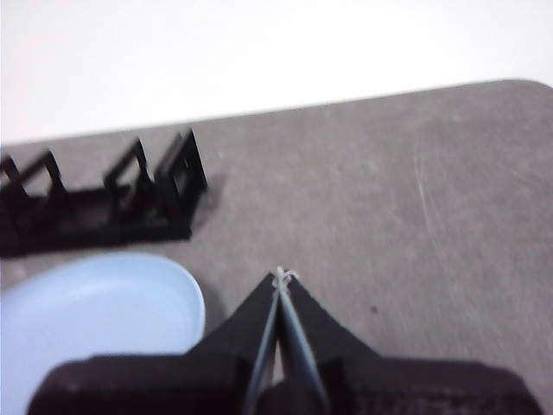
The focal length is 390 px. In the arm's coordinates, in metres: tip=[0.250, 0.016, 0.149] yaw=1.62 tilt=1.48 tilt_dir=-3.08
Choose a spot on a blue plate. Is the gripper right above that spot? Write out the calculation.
Blue plate: at (95, 319)
Going straight down, the gripper lands: below the image
Error right in the image ≈ -0.172 m
Error up in the image ≈ 0.143 m
Image right, in the arm's axes = (cos(yaw), sin(yaw)) = (cos(1.62), sin(1.62)) = (-0.049, 0.999)
Image up, in the arm's axes = (-sin(yaw), cos(yaw)) = (-0.999, -0.049)
Move = error right × image right + error up × image up = -0.172 × (-0.049, 0.999) + 0.143 × (-0.999, -0.049) = (-0.134, -0.179) m
Target = tip + move = (0.250, 0.016) + (-0.134, -0.179) = (0.116, -0.163) m
Distance to move = √((-0.134)² + (-0.179)²) = 0.224 m
Lined up (within 0.02 m)? 0.224 ≥ 0.02, so no
